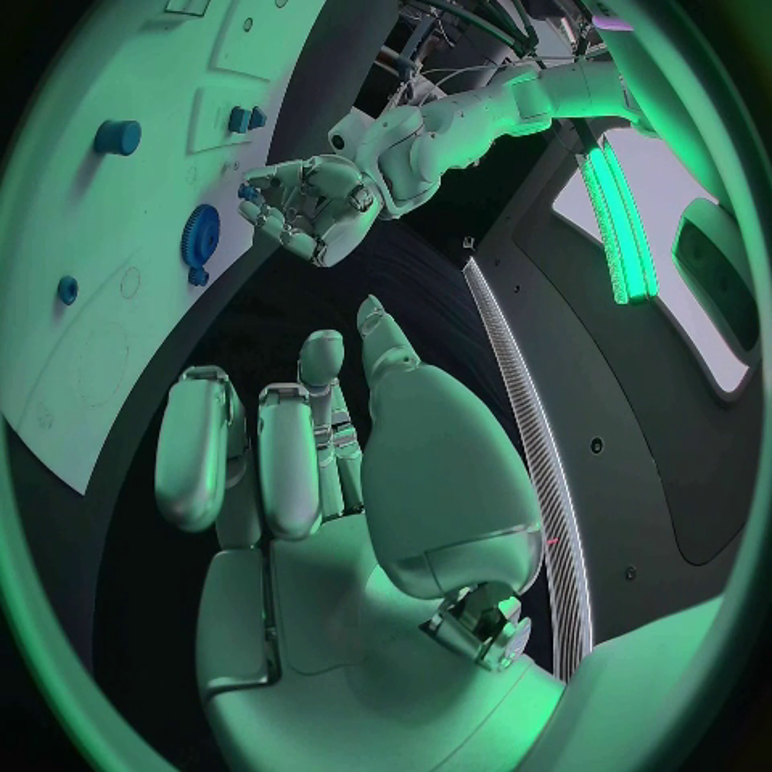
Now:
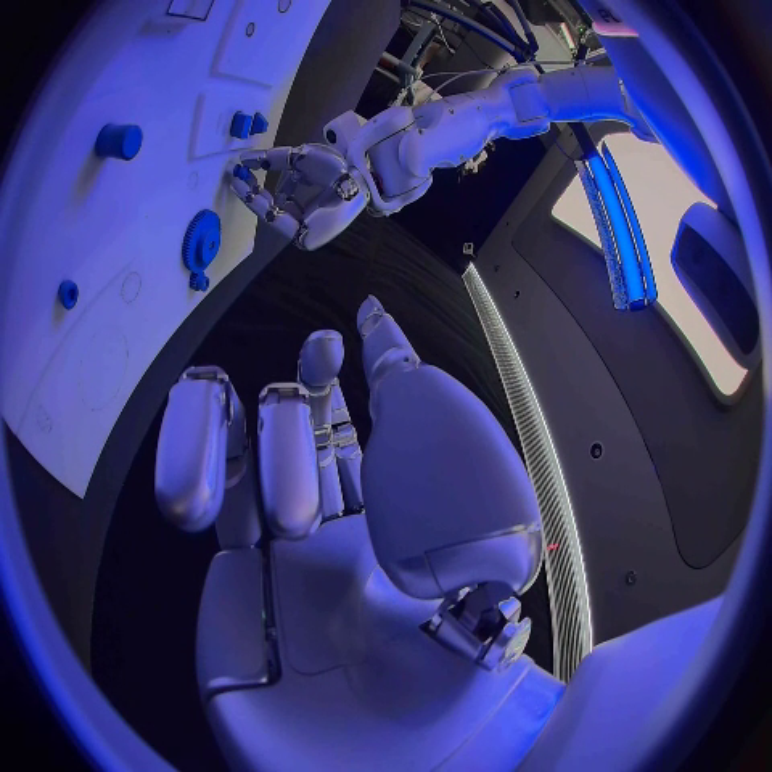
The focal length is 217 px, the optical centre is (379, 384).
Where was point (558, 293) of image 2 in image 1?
[559, 288]
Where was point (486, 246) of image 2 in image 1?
[486, 240]
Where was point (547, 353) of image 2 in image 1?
[548, 347]
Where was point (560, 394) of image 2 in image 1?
[560, 389]
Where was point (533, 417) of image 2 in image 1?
[533, 410]
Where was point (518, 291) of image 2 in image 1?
[519, 286]
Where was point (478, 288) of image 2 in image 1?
[478, 283]
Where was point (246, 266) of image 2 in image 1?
[246, 261]
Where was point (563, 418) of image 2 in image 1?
[564, 413]
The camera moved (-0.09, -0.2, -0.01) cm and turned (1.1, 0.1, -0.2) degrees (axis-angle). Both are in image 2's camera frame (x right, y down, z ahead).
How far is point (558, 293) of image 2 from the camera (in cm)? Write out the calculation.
Same point in image 1: (559, 288)
Lens distortion: too large to triangulate
Estimated depth ≈ 144.0 cm
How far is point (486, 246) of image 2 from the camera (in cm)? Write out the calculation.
Same point in image 1: (486, 240)
Lens distortion: too large to triangulate
Estimated depth ≈ 258.9 cm
